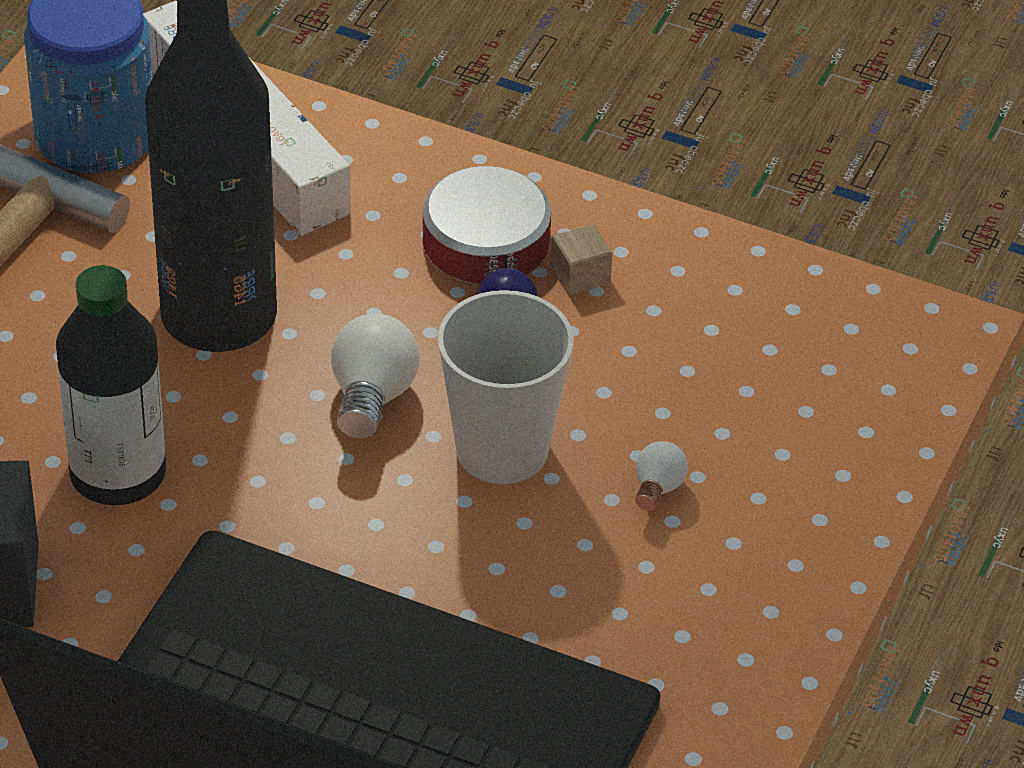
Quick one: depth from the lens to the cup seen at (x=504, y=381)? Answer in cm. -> Approximately 216 centimeters.
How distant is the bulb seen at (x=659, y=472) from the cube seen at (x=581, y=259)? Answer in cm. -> Approximately 19 centimeters.
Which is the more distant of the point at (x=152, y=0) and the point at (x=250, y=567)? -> The point at (x=152, y=0).
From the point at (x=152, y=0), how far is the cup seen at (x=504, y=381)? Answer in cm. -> Approximately 141 centimeters.
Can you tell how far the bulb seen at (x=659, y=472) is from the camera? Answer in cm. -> Approximately 212 centimeters.
